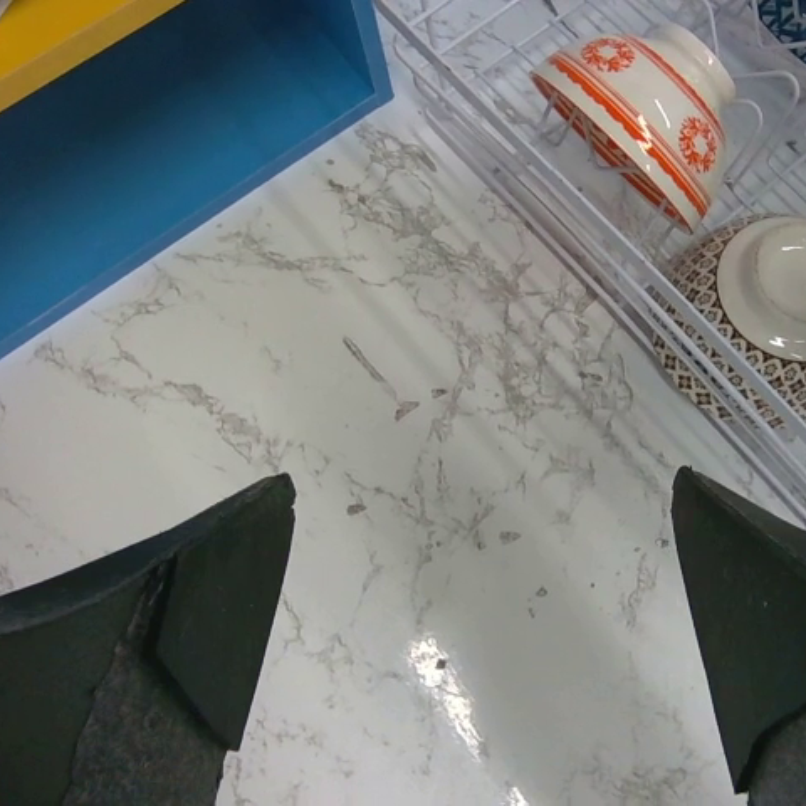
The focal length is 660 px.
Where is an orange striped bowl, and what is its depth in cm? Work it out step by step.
Position in the image: (638, 101)
Opposite edges: (591, 39), (721, 170)
Apparent size = √((721 - 591)² + (170 - 39)²) = 185 px
Actual size ≈ 8.3 cm
Depth = focal length · actual size / apparent size = 660 · 8.3 / 185 = 29.6 cm
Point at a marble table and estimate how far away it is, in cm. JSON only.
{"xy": [445, 420], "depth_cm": 37.4}
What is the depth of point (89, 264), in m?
0.391
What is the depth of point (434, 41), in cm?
43.7
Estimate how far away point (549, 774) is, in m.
0.328
